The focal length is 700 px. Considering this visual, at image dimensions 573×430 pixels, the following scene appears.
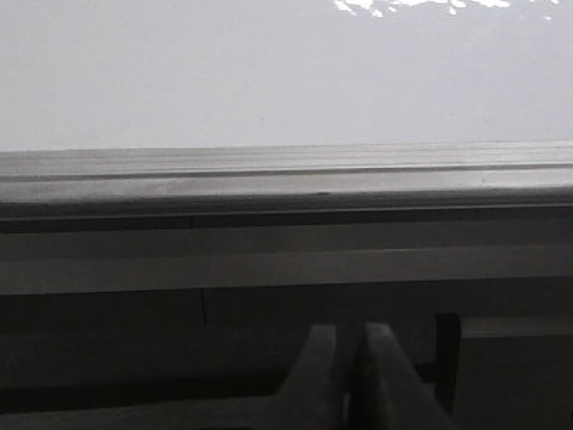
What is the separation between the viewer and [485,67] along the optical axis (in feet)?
0.82

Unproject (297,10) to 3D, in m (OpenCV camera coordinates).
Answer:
(0.004, -0.075, 0.256)

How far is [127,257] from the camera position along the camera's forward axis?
0.26 metres

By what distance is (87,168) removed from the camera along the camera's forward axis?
0.25 meters

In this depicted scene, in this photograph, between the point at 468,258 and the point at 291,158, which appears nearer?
the point at 291,158

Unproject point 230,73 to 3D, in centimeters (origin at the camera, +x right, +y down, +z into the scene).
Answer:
(-2.0, -5.1, 25.4)

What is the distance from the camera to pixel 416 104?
0.25 metres

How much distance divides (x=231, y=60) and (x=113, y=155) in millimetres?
53

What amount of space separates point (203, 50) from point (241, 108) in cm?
2.6

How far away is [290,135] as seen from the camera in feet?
0.82

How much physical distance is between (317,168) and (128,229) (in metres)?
0.07

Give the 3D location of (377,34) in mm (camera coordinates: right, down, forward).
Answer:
(33, -66, 254)

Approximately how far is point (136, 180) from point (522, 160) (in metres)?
0.13

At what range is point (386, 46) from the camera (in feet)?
0.83

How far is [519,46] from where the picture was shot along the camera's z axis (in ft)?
0.82

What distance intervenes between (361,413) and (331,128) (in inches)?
6.42

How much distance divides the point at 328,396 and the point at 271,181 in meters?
0.16

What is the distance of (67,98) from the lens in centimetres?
25.4

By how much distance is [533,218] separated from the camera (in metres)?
0.25
